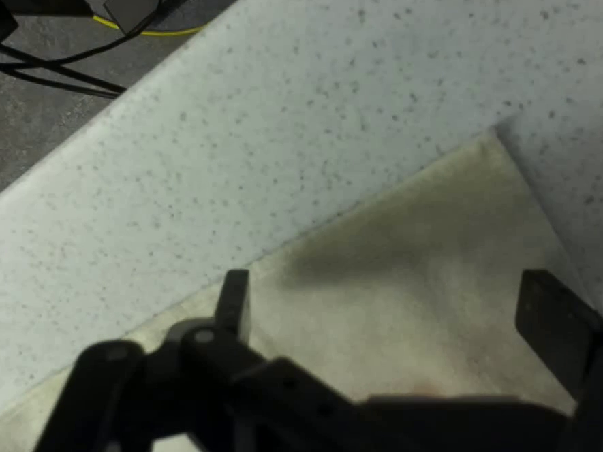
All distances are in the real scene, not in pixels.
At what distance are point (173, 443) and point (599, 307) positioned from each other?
0.184 m

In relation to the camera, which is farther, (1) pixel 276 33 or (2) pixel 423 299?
(2) pixel 423 299

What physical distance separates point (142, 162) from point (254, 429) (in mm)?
112

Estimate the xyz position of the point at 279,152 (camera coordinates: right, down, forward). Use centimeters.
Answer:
(-0.7, -2.5, 16.8)

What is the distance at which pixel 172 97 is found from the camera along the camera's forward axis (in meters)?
0.166

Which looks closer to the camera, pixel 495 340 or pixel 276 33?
pixel 276 33

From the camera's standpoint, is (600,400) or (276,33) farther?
(276,33)

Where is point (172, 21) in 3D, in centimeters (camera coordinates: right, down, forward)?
(-26.8, -42.5, 102.5)

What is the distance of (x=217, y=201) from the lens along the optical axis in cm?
17.8

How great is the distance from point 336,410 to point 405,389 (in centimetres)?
12.2

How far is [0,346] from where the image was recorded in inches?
8.67

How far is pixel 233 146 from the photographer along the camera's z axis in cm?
17.0

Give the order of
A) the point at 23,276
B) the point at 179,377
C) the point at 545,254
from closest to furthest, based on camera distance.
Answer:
the point at 179,377 → the point at 545,254 → the point at 23,276

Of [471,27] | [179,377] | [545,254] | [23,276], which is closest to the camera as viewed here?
[179,377]

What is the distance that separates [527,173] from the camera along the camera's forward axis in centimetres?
16.1

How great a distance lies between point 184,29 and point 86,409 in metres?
1.055

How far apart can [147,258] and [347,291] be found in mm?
77

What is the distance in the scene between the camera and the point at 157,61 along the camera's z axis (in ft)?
3.514

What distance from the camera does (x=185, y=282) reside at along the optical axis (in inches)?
7.62

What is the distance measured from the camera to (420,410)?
0.310ft

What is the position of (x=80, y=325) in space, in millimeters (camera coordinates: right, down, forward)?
(-94, 42, 209)

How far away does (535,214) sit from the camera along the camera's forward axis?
0.540ft

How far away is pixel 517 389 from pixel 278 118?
0.133 m
